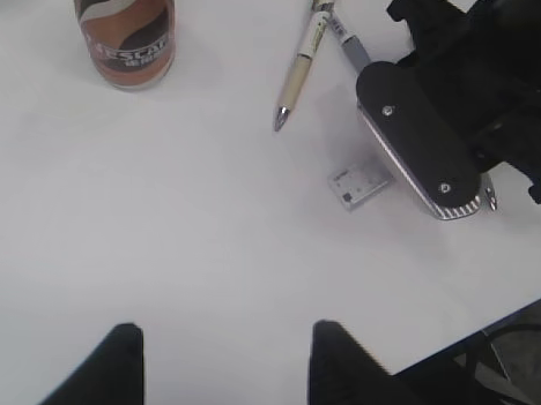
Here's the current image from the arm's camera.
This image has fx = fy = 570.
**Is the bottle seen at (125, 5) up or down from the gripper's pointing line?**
up

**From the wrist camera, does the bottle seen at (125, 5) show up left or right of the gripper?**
left

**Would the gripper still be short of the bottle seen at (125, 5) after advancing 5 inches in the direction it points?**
yes

